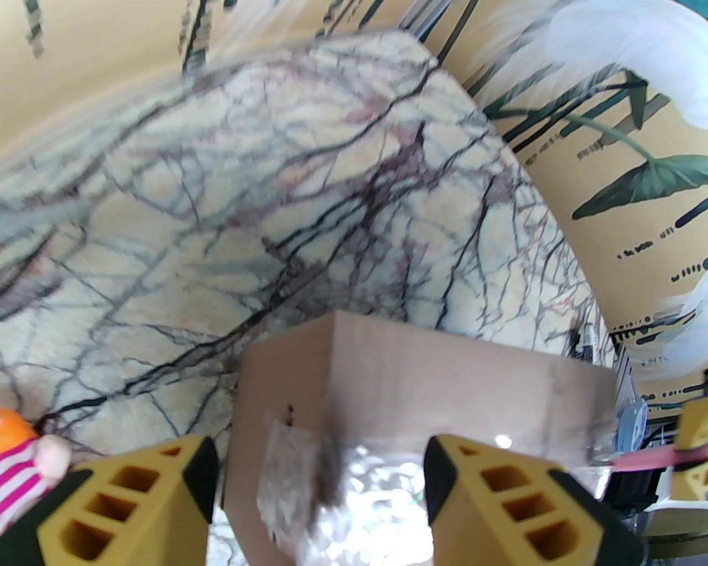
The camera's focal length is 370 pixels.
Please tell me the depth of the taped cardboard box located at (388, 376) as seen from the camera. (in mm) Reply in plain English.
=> The taped cardboard box located at (388, 376) sits about 121 mm away.
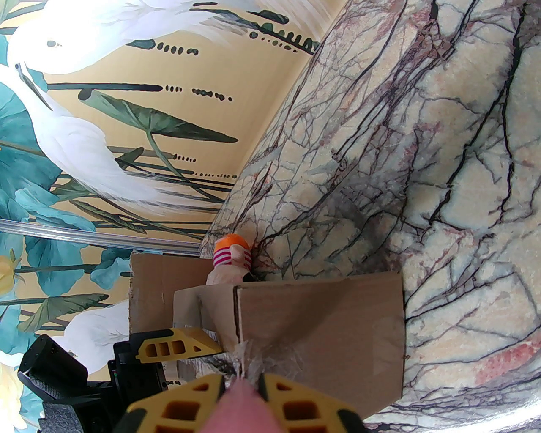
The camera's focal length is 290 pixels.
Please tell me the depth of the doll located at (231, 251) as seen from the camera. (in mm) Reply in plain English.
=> The doll located at (231, 251) sits about 495 mm away.
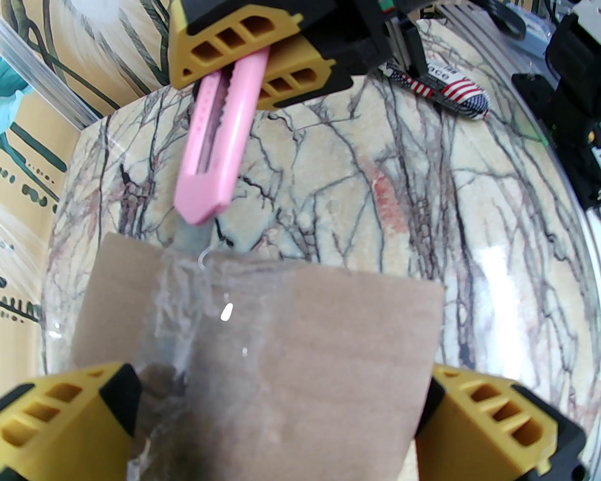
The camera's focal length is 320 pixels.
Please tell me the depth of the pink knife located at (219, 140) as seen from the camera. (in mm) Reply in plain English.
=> The pink knife located at (219, 140) sits about 102 mm away.
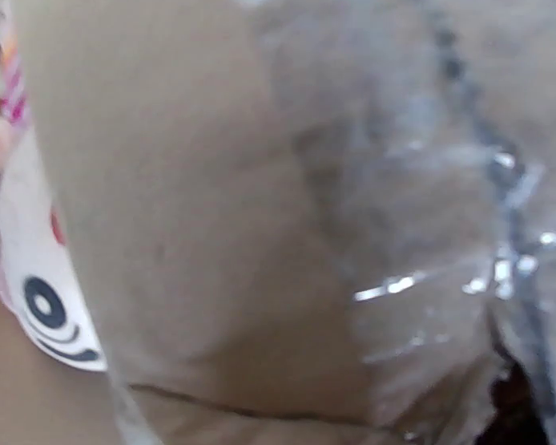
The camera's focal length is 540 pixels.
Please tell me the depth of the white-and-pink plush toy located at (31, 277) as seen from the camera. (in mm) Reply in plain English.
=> The white-and-pink plush toy located at (31, 277) sits about 173 mm away.
